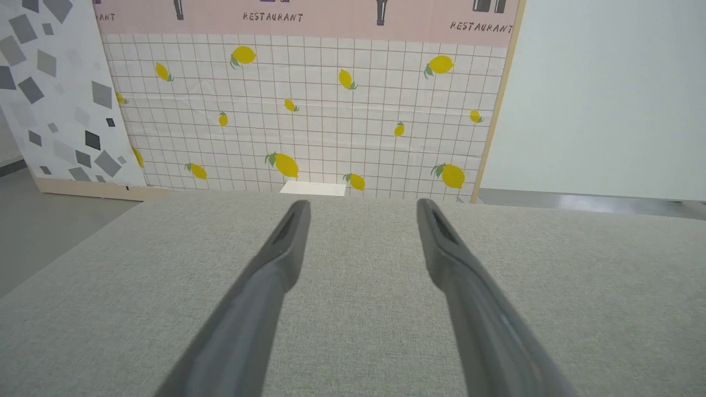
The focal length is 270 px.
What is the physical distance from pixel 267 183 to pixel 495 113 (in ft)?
2.674

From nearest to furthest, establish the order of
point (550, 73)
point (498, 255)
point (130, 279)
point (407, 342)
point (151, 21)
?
1. point (407, 342)
2. point (130, 279)
3. point (498, 255)
4. point (151, 21)
5. point (550, 73)

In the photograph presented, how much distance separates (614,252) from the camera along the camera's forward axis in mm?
331

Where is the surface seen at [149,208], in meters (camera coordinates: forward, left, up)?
(0.429, 0.324, -0.031)

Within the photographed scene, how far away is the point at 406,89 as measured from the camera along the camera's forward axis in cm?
82.7

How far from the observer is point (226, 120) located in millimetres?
914

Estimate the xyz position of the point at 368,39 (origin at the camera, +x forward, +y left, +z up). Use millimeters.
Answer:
(773, -52, 433)

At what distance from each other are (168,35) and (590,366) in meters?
1.135

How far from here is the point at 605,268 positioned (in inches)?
11.85

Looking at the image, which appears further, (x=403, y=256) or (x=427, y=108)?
(x=427, y=108)

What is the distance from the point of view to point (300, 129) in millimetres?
910

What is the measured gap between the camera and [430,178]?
953mm

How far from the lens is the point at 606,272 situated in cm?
29.4

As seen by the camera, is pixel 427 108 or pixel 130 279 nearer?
pixel 130 279

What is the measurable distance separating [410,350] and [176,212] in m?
0.379

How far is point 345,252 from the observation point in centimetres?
31.7

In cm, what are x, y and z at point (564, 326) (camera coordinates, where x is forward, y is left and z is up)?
(23.1, -19.1, -12.3)

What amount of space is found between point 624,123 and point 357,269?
4.261 feet

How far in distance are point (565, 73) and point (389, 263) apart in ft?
3.528

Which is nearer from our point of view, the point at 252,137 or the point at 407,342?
the point at 407,342

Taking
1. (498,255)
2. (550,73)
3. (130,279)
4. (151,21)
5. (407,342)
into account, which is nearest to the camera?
(407,342)

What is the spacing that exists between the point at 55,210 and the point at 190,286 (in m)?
1.301

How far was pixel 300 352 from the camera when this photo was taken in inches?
8.34
